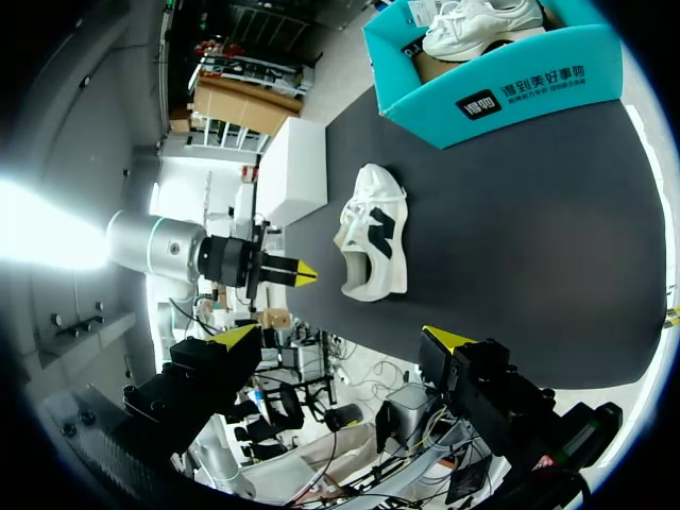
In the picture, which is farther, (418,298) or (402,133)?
(402,133)

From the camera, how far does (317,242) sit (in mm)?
748

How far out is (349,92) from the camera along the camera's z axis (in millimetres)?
1913

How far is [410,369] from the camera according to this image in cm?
122.6

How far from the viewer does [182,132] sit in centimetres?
366.7

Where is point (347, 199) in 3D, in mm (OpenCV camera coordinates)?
(17, -141, 607)

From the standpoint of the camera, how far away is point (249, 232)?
1792 mm

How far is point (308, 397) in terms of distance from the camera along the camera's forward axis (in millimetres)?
2145

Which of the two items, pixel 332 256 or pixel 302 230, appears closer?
pixel 332 256

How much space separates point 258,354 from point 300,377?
2235 millimetres

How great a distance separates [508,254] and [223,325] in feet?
15.166

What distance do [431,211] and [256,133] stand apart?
5.383m

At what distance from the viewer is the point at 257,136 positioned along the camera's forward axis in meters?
4.666

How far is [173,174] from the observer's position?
3673mm

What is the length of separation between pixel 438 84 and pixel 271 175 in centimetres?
66.7

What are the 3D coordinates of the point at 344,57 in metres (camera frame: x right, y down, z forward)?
(0.037, -2.345, 1.991)

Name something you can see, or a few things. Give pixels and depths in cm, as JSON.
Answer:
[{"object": "shoe", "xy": [372, 239], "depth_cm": 40.8}]

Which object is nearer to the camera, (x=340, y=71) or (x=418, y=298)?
(x=418, y=298)
